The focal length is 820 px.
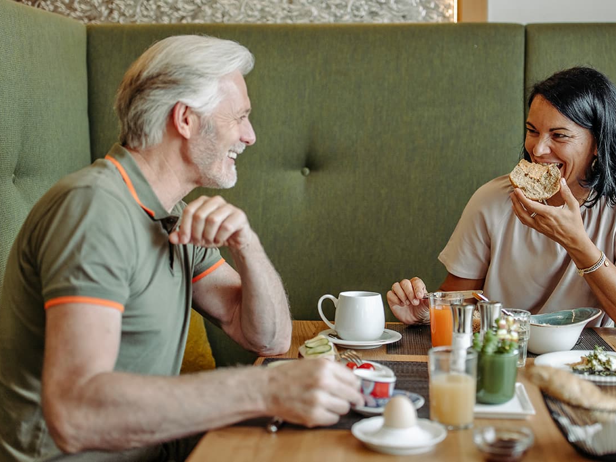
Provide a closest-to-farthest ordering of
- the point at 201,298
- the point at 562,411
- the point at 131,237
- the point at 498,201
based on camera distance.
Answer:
the point at 562,411 < the point at 131,237 < the point at 201,298 < the point at 498,201

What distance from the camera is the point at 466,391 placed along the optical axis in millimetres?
1070

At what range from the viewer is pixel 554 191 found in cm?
187

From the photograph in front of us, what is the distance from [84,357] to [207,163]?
478 mm

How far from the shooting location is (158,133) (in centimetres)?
139

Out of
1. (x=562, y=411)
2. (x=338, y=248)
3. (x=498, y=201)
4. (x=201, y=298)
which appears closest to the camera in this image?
(x=562, y=411)

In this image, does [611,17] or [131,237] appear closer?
[131,237]

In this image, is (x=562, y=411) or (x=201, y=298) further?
(x=201, y=298)

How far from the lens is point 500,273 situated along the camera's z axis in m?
2.00

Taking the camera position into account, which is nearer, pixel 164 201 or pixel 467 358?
pixel 467 358

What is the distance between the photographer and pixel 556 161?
1945 mm

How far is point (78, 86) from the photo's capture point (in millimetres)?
2341

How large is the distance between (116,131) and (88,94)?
14 cm

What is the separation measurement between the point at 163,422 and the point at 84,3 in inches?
78.8

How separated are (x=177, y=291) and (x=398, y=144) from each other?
3.66 ft

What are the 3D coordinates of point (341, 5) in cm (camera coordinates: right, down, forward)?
(11, -74, 266)

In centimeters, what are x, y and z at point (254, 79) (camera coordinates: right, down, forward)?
(-15, -44, 236)

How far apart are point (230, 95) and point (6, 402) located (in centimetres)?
64

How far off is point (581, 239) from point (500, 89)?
69cm

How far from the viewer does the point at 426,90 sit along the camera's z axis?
2.32 meters

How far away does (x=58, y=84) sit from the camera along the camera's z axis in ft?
7.18

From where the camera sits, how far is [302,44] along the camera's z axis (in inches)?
92.4

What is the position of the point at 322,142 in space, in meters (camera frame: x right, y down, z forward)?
(0.04, -0.26, 2.36)
